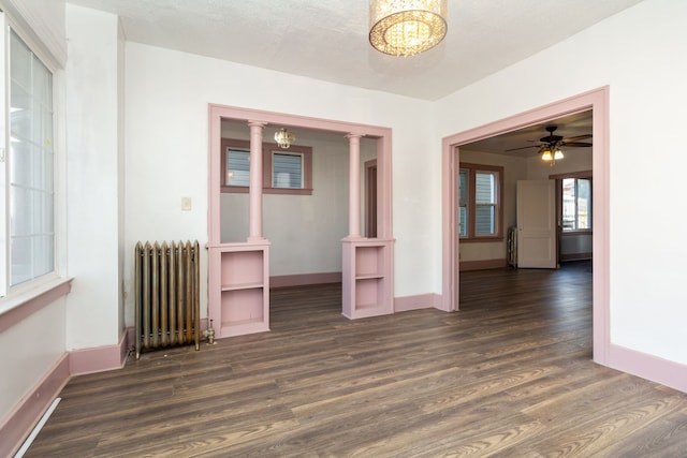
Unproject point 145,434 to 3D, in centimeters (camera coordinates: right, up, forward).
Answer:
(-101, -105, 175)

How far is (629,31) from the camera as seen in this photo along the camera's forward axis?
8.13 ft

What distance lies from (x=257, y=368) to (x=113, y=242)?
1422 mm

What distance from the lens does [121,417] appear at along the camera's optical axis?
1.90 m

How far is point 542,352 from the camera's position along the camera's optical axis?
2863mm

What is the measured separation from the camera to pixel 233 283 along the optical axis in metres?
3.48

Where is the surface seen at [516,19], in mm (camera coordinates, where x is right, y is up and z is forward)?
(1337, 1615, 2646)

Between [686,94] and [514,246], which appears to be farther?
[514,246]

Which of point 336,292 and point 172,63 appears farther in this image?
point 336,292

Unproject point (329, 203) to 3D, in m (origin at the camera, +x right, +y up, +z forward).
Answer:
(-0.26, 0.47, 6.27)

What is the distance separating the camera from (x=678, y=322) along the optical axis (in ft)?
7.41

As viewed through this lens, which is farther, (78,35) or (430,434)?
(78,35)

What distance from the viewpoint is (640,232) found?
2436 millimetres

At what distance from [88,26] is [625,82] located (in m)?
3.94

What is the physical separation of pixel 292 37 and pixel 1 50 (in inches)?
74.7

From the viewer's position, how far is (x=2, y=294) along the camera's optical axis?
5.57 ft

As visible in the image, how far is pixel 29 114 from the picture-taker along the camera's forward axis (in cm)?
205

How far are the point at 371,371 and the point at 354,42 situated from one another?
107 inches

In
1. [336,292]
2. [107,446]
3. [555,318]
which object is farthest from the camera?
[336,292]

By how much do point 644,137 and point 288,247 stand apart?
15.7ft

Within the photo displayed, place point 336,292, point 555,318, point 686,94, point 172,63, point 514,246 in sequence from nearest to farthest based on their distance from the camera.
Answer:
1. point 686,94
2. point 172,63
3. point 555,318
4. point 336,292
5. point 514,246

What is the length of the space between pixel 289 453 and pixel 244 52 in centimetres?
318

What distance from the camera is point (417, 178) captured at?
4371mm
